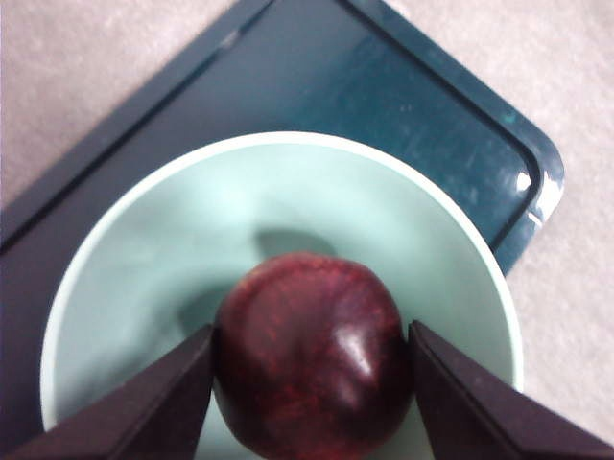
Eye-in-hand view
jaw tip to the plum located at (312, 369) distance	22 mm
